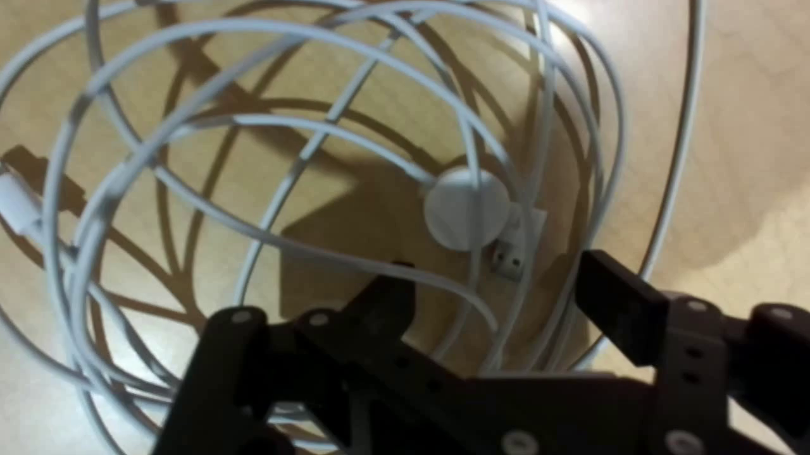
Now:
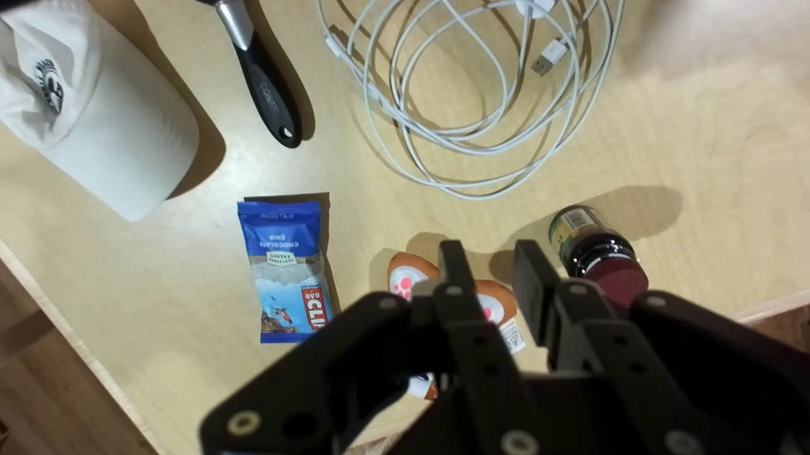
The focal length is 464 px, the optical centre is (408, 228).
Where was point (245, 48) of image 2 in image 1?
out of view
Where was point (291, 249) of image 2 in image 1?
out of view
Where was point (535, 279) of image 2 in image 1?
on the gripper
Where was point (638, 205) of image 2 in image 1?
out of view
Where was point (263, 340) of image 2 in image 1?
out of view
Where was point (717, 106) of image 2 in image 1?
out of view
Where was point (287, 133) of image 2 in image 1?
out of view
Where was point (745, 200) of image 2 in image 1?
out of view
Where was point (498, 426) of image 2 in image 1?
on the gripper
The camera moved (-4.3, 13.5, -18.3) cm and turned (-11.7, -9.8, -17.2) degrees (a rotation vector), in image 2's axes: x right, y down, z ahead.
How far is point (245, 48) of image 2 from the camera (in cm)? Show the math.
Match in image 1: out of view, so can't triangulate
Depth by eye ~ 33.7 cm
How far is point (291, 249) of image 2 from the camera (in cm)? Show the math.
Match in image 1: out of view, so can't triangulate
Depth by eye ~ 39.0 cm
